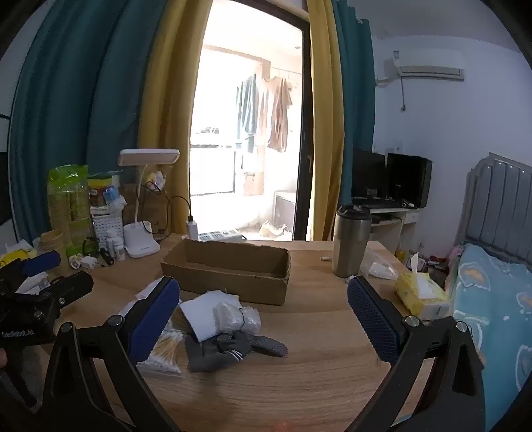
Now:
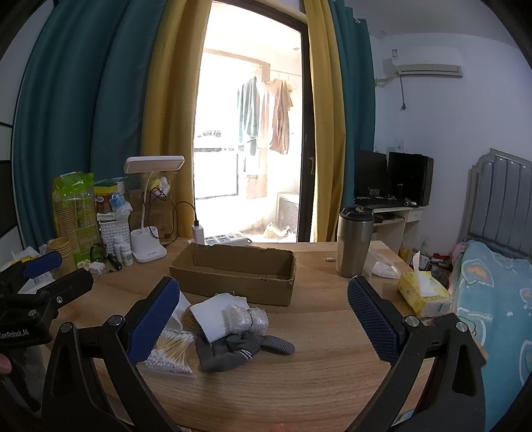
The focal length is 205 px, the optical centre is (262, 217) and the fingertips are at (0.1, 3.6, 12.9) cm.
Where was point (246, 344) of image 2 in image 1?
[237, 344]
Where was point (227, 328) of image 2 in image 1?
[218, 327]
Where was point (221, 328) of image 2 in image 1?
[211, 326]
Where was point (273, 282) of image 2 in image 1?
[266, 280]
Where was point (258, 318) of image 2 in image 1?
[250, 318]
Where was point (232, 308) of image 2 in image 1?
[224, 306]
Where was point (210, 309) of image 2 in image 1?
[200, 307]
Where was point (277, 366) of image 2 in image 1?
[268, 368]
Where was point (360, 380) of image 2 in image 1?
[356, 384]
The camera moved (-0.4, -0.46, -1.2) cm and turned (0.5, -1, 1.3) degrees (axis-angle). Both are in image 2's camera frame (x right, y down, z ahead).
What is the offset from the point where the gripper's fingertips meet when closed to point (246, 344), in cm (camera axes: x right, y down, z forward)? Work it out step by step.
Match in image 1: (237, 344)
Lens distortion: too large to triangulate
Depth ≈ 25.6 cm
Right of the camera ≈ -2.3 cm
Down from the camera ≈ 18.6 cm
From the fingertips = (right, down, depth) − fingertips = (-2.3, 18.6, 25.6) − (0.1, 3.6, 12.9) = (-2.4, 15.0, 12.7) cm
Is that point where the fingertips would close? no
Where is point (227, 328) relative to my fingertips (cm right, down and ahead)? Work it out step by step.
Match in image 1: (218, 327)
Lens distortion: too large to triangulate
Depth ≈ 29.2 cm
Right of the camera ≈ -5.7 cm
Down from the camera ≈ 17.9 cm
From the fingertips = (right, down, depth) − fingertips = (-5.7, 17.9, 29.2) − (0.1, 3.6, 12.9) = (-5.8, 14.3, 16.3) cm
Is that point where the fingertips would close? no
